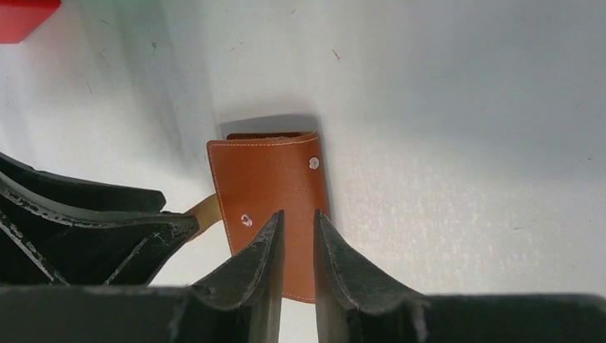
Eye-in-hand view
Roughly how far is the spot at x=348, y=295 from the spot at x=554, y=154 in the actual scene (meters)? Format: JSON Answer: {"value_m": 0.13}
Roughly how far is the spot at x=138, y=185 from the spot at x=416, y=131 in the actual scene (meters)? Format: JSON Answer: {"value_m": 0.25}
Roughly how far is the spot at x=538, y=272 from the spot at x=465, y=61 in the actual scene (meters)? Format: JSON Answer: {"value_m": 0.10}
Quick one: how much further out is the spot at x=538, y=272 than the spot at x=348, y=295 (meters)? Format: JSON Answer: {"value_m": 0.09}
